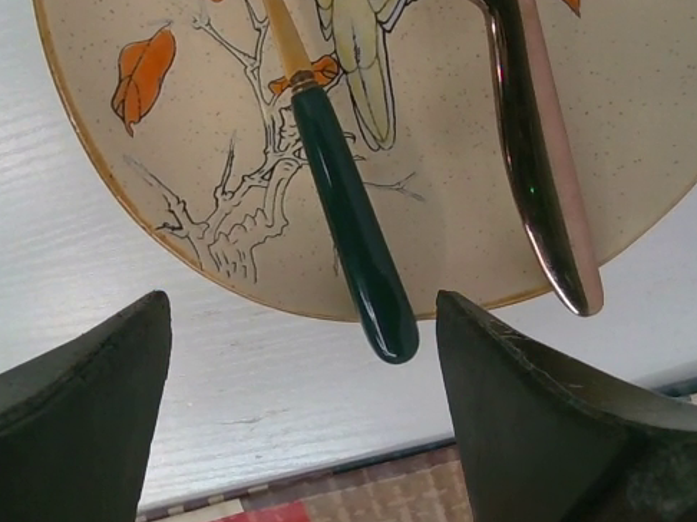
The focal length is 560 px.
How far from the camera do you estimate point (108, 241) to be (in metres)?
0.189

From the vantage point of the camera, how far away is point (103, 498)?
10.0 cm

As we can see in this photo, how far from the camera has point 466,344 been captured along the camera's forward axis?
0.405 feet

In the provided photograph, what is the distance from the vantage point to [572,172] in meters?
0.163

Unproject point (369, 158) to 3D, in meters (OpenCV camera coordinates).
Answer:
(0.006, -0.032, 0.176)

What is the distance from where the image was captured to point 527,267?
0.176m

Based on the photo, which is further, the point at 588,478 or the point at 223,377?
the point at 223,377

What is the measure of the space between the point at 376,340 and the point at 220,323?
0.217ft

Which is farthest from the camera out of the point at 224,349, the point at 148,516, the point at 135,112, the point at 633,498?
the point at 148,516

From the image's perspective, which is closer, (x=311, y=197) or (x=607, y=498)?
(x=607, y=498)

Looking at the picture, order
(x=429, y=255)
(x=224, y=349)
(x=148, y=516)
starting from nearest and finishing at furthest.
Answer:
(x=429, y=255)
(x=224, y=349)
(x=148, y=516)

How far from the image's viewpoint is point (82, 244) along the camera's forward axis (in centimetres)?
18.9

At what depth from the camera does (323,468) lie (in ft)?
0.752

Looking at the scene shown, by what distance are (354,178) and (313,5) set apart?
53 millimetres

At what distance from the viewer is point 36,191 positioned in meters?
0.181

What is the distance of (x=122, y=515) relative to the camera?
4.35 inches

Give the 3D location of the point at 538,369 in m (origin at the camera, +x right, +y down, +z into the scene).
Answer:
(0.031, 0.018, 0.095)

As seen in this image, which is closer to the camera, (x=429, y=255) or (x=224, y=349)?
(x=429, y=255)

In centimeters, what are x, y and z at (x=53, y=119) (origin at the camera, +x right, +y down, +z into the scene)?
(-9.6, -4.6, 17.3)

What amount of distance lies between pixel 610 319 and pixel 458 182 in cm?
8.5

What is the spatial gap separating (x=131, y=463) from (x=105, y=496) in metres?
0.014

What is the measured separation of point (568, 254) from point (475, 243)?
0.089 feet

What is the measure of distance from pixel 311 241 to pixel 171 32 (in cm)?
7.6
